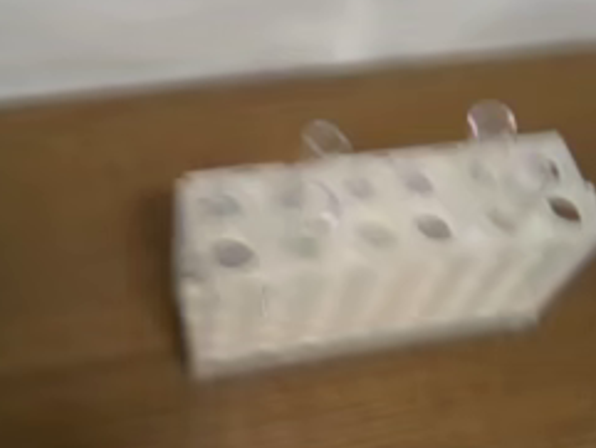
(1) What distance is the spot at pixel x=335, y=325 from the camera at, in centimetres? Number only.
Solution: 36.4
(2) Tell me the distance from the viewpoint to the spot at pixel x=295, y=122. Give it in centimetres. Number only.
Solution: 47.5
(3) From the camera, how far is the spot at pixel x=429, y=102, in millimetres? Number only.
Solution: 502
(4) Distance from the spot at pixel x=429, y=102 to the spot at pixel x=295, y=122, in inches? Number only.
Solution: 3.4
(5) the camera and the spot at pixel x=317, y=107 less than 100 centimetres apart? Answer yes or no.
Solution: Yes
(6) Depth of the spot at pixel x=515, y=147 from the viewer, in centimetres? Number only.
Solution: 36.4
